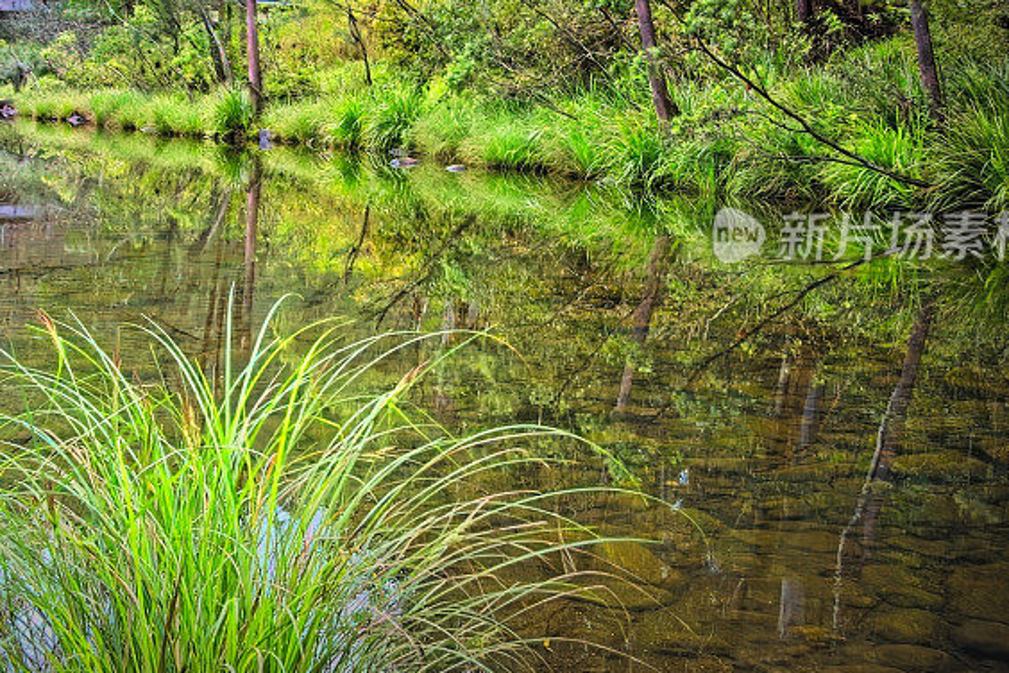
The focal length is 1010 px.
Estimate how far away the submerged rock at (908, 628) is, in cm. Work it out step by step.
Opposite edges: (869, 626), (938, 626)
Actual size ≈ 17.2 cm
Size in pixels = 938 - 869 = 69 px
Distance from the camera = focal length × actual size / size in pixels = 1010 × 17.2 / 69 = 251.8 cm
